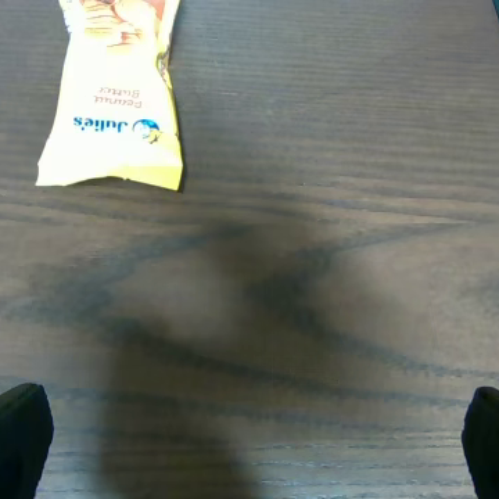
In the gripper frame, the vertical correction needed to align with the yellow packet is 3 centimetres up.
Depth-wise, along the approach, the yellow packet lies in front of the fingers by 14 centimetres.
Measured against the claw, the yellow packet lies left.
